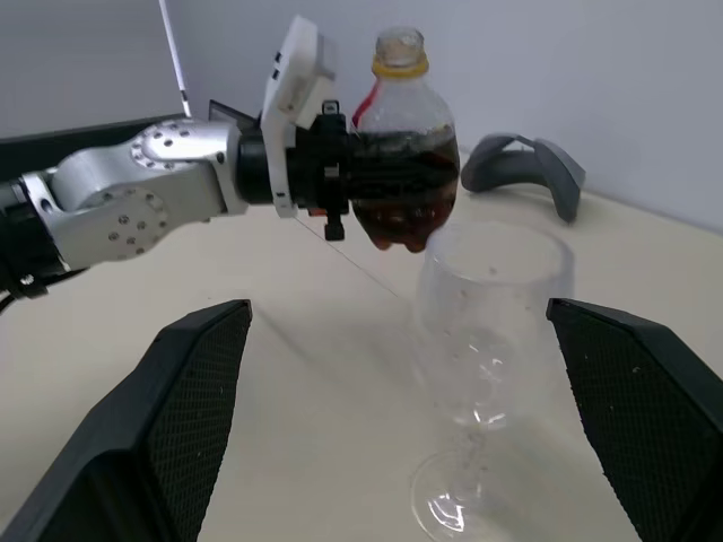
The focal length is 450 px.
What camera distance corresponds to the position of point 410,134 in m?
0.264

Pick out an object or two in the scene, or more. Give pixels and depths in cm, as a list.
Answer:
- bottle [402,146]: 26.7 cm

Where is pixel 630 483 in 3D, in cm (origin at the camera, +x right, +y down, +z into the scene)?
(4.6, 3.6, 7.4)

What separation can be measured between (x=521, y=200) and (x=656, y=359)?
2.025 ft

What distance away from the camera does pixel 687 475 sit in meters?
0.062

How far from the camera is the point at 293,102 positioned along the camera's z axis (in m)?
0.240

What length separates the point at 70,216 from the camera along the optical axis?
0.842ft

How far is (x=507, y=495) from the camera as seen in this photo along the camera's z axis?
272 millimetres

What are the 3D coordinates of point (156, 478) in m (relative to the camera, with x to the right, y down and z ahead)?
(-0.027, 0.028, 0.059)

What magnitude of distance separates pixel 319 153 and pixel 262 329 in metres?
0.210

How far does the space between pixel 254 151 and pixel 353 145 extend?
0.061 meters

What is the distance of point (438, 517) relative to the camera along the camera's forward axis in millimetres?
264

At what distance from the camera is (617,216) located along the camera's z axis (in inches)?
23.21

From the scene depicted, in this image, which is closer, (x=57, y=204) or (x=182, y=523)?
(x=182, y=523)

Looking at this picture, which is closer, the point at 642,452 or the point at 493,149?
the point at 642,452

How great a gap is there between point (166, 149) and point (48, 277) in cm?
11.0

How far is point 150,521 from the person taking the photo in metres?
0.061

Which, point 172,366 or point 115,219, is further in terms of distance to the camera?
point 115,219
